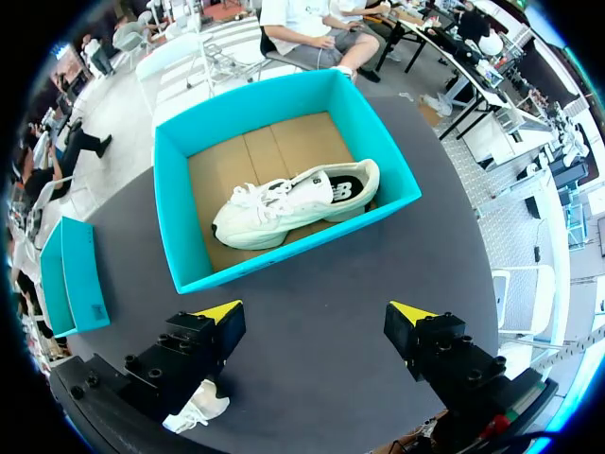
**Question:** Which one is less deep in the scene, the spot at column 224, row 316 or the spot at column 278, row 134?
**Answer:** The spot at column 224, row 316.

**Question:** Which one is less deep in the scene, the spot at column 324, row 208 or the spot at column 274, row 172?
**Answer:** The spot at column 324, row 208.

**Question:** Give me the depth of the spot at column 146, row 230.
**Answer:** 13.2 inches.

